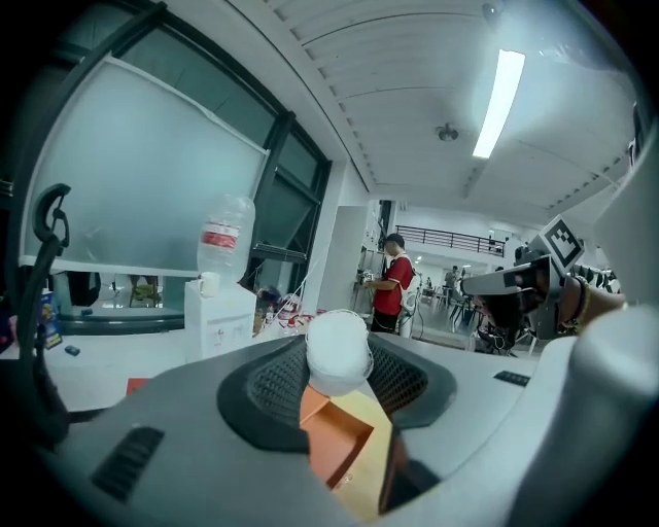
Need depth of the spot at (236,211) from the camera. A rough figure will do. 0.6 m
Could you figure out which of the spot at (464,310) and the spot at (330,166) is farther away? The spot at (464,310)
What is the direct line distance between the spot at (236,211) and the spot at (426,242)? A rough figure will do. 8.2 m
